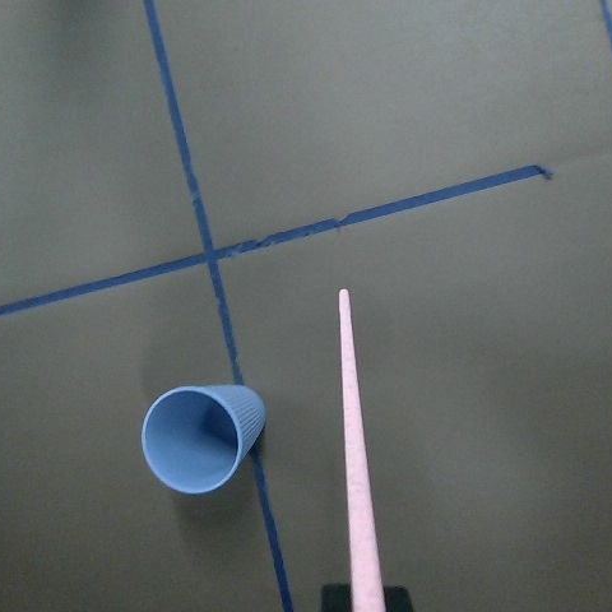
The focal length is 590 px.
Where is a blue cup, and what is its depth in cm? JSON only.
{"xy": [199, 432], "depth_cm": 55.1}
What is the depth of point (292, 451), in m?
0.555
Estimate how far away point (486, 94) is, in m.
0.518
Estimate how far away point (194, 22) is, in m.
0.573
